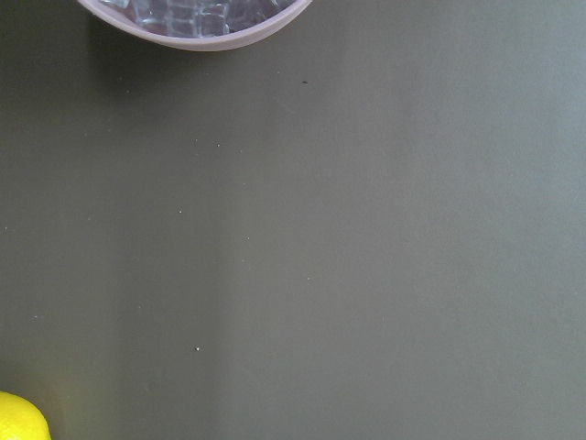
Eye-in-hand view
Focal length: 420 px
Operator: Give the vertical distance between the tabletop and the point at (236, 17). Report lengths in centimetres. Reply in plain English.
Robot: Measured up from the tabletop, the point at (236, 17) is at 5.7 cm.
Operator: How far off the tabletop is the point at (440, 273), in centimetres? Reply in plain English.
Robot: The point at (440, 273) is 0.0 cm above the tabletop.
